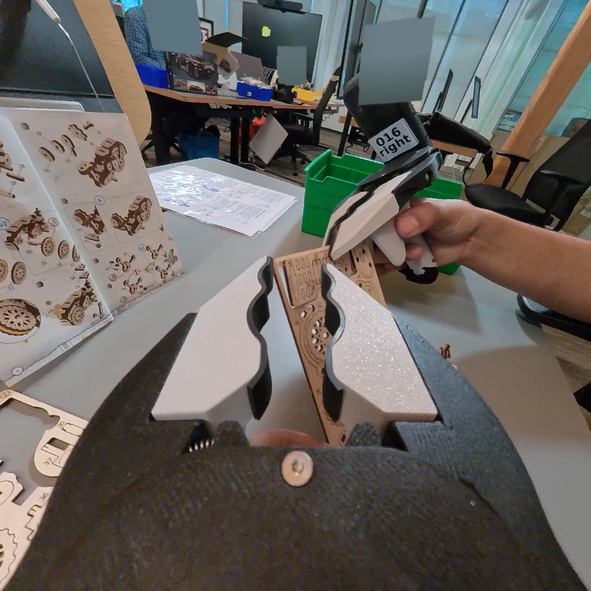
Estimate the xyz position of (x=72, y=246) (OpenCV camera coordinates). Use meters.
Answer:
(-0.176, -0.039, 0.213)

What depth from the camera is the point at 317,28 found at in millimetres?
4479

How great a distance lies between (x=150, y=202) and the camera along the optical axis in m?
0.27

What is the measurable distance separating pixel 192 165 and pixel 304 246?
1.331 ft

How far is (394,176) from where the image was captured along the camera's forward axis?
22.2 centimetres

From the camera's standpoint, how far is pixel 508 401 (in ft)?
0.83

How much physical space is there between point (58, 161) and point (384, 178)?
0.26 m

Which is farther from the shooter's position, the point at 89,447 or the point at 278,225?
the point at 278,225

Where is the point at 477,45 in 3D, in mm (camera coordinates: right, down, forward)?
(3383, -4645, 4683)

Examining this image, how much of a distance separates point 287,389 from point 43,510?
15.4 centimetres

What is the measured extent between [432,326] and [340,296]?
264mm

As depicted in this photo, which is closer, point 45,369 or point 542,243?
point 45,369

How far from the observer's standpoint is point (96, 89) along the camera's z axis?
0.23 m

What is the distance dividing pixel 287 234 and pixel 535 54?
6.42m

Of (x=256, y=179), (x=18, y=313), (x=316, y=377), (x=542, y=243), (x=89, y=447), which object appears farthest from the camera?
(x=256, y=179)

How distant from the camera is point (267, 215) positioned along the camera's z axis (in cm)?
48.4

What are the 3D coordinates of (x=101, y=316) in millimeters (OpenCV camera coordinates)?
(-170, 18, 238)

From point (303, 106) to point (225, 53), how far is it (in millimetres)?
1195

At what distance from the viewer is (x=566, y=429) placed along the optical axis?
0.24 metres

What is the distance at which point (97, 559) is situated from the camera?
4.2cm

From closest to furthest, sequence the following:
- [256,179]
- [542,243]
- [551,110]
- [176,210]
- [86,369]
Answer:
[86,369] < [542,243] < [176,210] < [256,179] < [551,110]

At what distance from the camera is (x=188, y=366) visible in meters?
0.08

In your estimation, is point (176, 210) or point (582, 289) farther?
point (176, 210)
